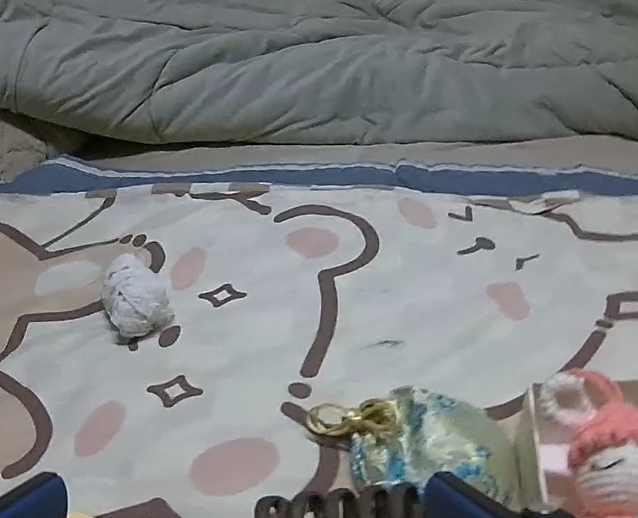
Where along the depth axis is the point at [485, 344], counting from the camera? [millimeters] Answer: 370 mm
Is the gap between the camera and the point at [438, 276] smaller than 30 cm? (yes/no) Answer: no
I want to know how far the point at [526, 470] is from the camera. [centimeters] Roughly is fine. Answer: 26 cm
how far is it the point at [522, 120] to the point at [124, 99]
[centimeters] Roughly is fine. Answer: 52 cm
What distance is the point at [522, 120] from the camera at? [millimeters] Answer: 689 mm
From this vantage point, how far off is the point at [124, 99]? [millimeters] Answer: 672 mm
